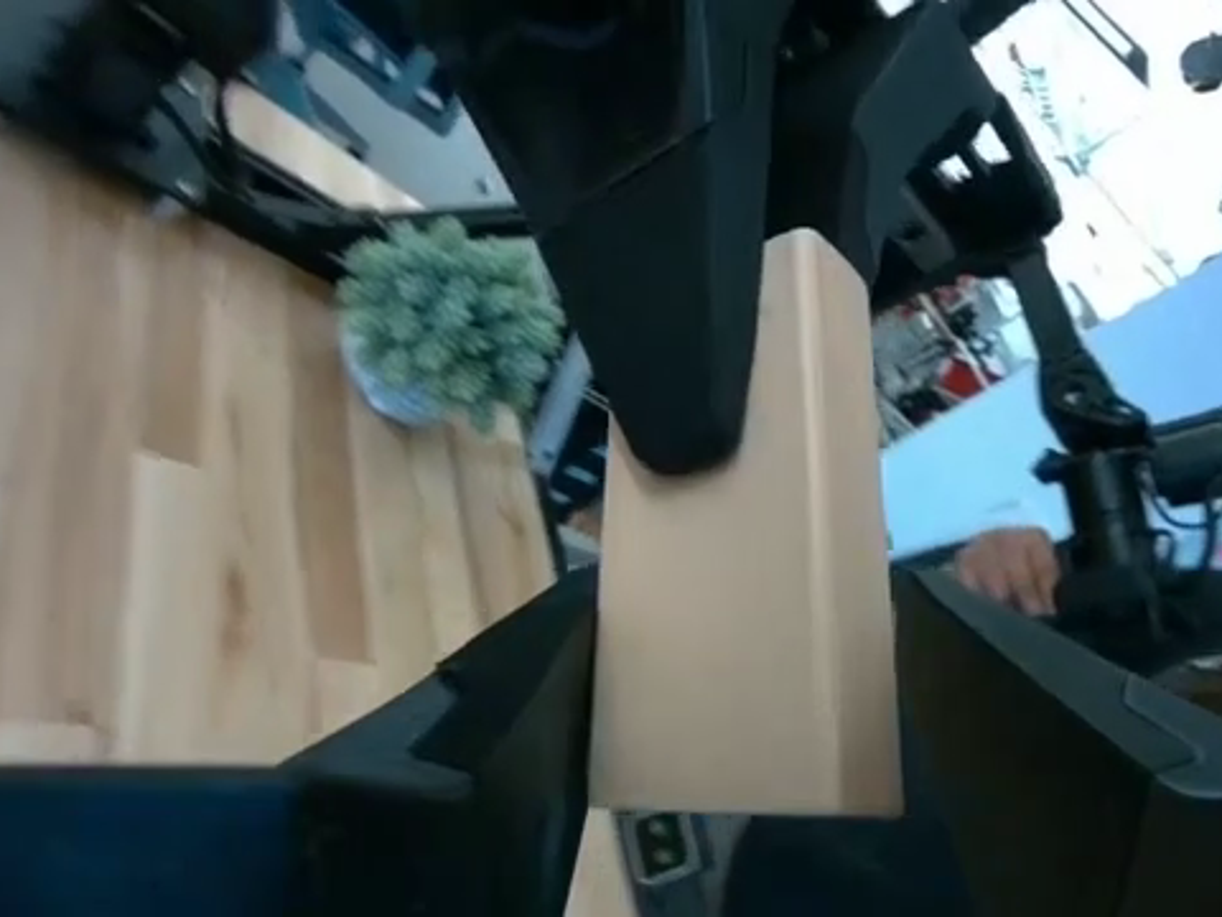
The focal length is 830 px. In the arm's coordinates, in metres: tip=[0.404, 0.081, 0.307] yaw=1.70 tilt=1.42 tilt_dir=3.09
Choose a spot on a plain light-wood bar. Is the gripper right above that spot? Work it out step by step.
Plain light-wood bar: pixel (742, 587)
Where the gripper would land: below the picture
Gap right in the picture ≈ -0.017 m
Gap up in the picture ≈ -0.015 m (as if seen from straight overhead; perspective puts the point's pixel above the landing spot)
Picture right, in the arm's axes = (cos(yaw), sin(yaw)) = (cos(1.70), sin(1.70)) = (-0.129, 0.992)
Picture up, in the arm's axes = (-sin(yaw), cos(yaw)) = (-0.992, -0.129)
Move = gap right · picture right + gap up · picture up = -0.017 · (-0.129, 0.992) + (-0.015) · (-0.992, -0.129) = (0.017, -0.015) m
Goal = tip + move = (0.404, 0.081) + (0.017, -0.015) = (0.421, 0.066) m
Distance to move = √(0.017² + (-0.015)²) = 0.023 m
Lined up (within 0.02 m)? 0.023 ≥ 0.02, so no
